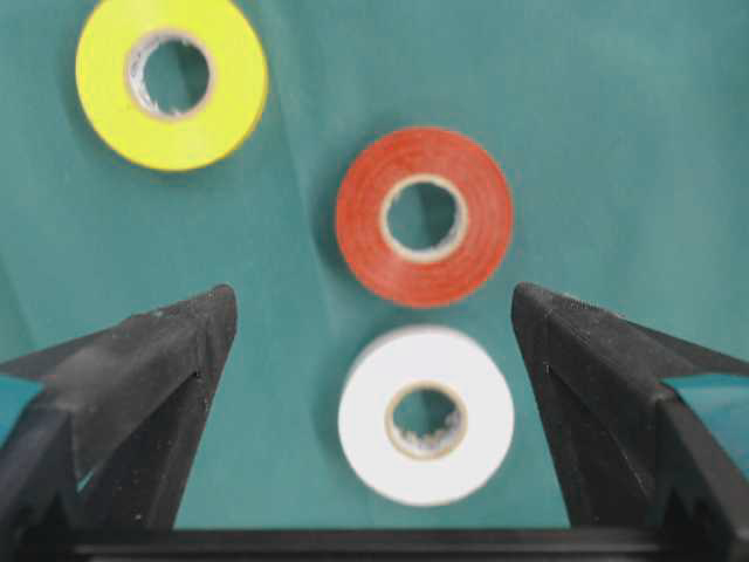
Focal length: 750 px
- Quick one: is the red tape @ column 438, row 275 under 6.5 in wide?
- yes
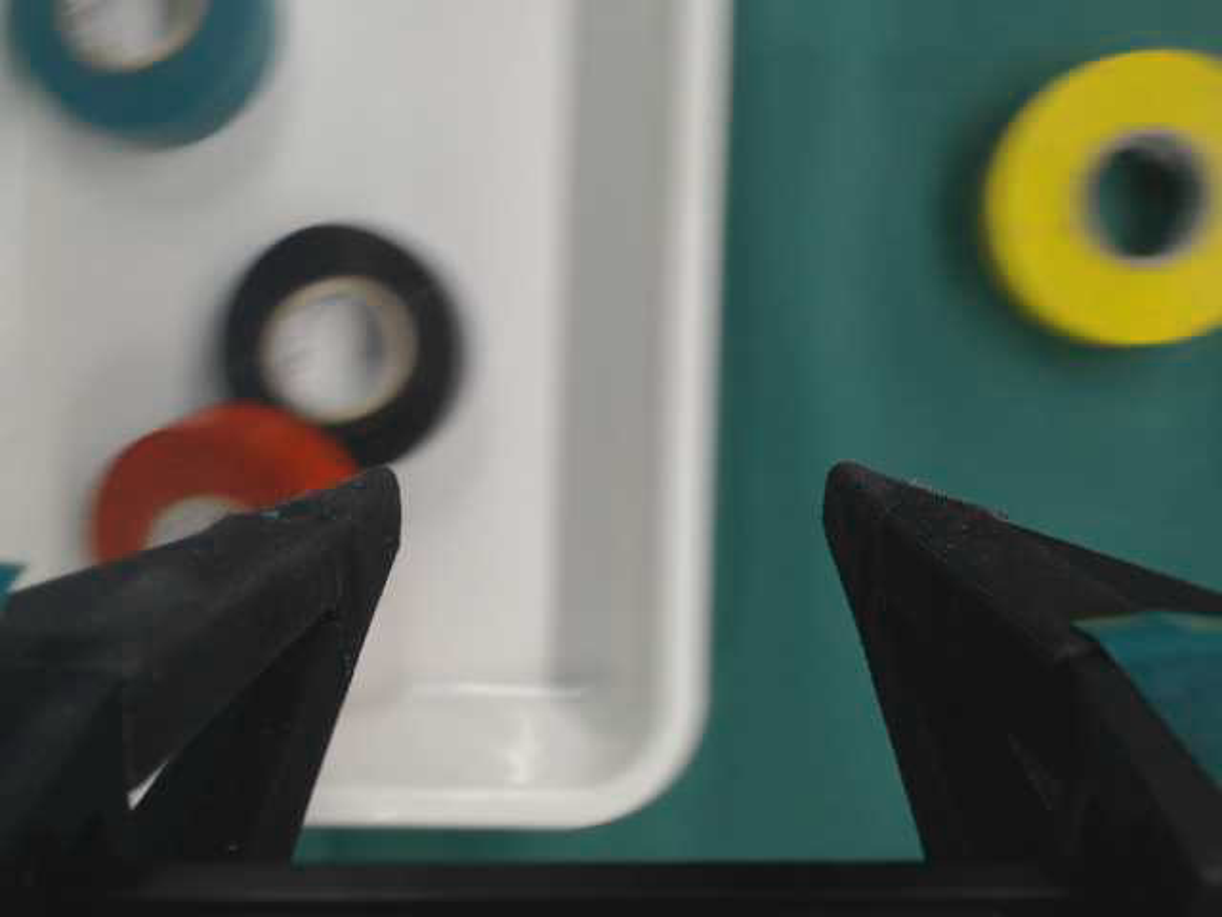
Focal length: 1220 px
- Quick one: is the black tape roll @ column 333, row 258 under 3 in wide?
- yes
